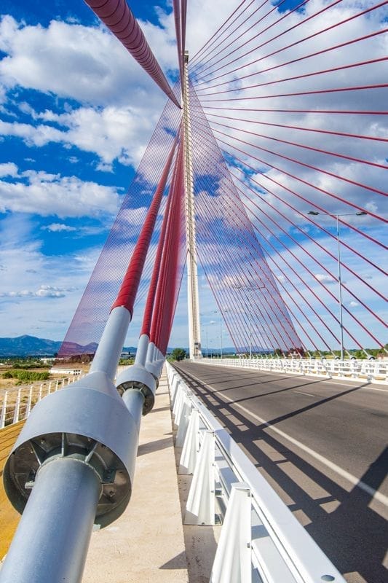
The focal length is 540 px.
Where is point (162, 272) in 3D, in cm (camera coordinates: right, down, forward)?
(-105, -65, 1803)

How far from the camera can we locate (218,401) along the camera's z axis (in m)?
18.0

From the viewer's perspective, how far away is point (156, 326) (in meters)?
16.3

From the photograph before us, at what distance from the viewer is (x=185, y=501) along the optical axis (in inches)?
248

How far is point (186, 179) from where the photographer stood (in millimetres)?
51312

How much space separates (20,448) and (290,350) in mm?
35474

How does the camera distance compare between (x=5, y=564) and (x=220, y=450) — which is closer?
(x=5, y=564)

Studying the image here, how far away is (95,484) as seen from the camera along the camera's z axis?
100 inches

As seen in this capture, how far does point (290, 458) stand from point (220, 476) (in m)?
3.74

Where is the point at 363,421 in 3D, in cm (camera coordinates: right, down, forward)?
(386, 295, 1220)

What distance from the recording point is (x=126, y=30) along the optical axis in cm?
682

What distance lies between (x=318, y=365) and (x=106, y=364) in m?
32.0

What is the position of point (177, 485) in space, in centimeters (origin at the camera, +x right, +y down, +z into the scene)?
(-21, 239, 662)

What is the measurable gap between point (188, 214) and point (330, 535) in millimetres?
54651

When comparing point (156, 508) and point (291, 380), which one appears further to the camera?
point (291, 380)

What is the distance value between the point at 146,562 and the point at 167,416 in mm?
8990

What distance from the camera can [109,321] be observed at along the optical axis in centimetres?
435

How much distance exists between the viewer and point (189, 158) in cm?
4884

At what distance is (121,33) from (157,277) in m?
7.87

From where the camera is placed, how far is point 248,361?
198ft

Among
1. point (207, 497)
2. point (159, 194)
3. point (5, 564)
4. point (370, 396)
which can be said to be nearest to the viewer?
point (5, 564)

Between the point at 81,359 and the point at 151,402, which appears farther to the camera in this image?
the point at 81,359

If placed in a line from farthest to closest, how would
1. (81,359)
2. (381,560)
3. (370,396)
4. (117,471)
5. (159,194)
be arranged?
(81,359) → (370,396) → (159,194) → (381,560) → (117,471)
